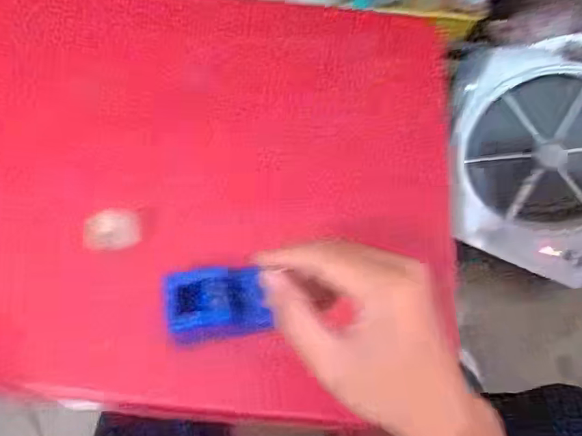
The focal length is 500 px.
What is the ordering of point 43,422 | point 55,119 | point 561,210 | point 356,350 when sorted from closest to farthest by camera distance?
point 356,350, point 55,119, point 43,422, point 561,210

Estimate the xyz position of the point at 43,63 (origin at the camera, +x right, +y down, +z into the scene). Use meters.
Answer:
(-0.279, -0.175, 0.552)

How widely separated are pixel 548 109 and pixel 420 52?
0.44 m

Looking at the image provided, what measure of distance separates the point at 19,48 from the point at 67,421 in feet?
2.03

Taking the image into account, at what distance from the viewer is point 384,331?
10.74 inches

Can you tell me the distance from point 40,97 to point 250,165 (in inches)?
9.54

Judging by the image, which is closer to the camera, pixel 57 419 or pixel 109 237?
pixel 109 237

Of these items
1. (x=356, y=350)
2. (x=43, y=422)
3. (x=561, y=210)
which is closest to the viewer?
(x=356, y=350)

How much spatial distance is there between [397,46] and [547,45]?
1.459 ft

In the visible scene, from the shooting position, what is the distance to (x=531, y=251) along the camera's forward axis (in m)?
1.01

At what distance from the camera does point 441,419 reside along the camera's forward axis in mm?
279

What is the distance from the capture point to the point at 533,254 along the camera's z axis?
3.294 ft

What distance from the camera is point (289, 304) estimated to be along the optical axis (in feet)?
0.96

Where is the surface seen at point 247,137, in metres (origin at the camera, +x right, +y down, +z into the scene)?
(-0.051, -0.093, 0.582)

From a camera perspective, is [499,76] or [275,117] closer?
[275,117]

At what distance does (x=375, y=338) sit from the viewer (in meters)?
0.28

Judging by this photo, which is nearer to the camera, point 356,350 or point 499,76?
point 356,350

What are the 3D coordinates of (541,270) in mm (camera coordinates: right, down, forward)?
(471, 100, 982)

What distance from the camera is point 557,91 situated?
2.806 feet

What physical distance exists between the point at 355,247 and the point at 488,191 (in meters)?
0.76

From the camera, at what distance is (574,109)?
2.781 feet

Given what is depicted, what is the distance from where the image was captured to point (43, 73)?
54.7cm
